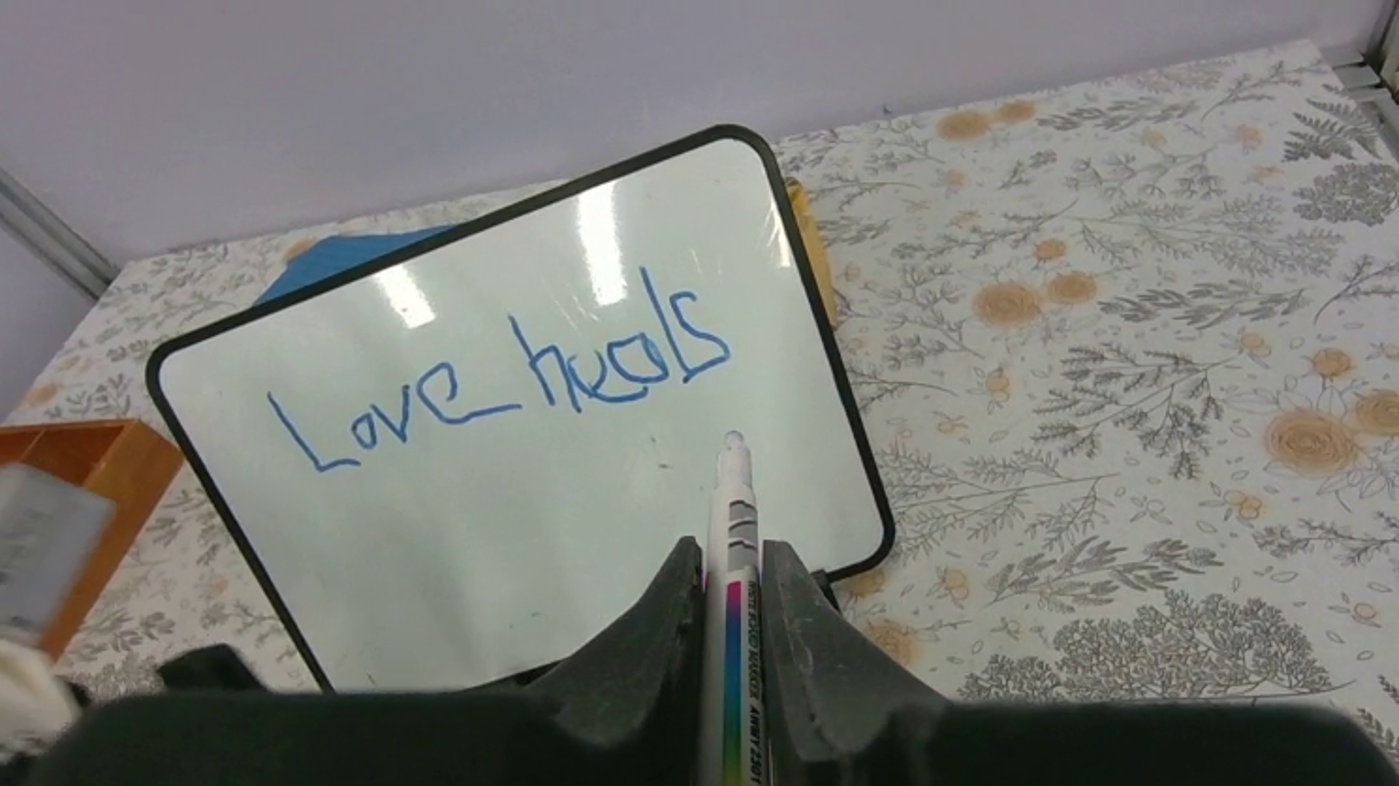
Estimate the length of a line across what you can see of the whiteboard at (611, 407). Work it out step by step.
True size ≈ 29.5 cm
Edges: (234, 533), (830, 335)
Apparent size = √((830 − 234)² + (533 − 335)²) = 628 px
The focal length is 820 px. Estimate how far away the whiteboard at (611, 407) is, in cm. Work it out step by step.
Depth = focal length × true size ÷ apparent size = 820 × 29.5 ÷ 628 = 38.5 cm
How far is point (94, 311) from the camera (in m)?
0.798
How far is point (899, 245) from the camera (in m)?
0.565
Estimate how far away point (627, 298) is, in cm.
34.8
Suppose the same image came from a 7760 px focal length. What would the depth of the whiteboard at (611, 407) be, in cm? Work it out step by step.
Depth = focal length × true size ÷ apparent size = 7760 × 29.5 ÷ 628 = 364.5 cm
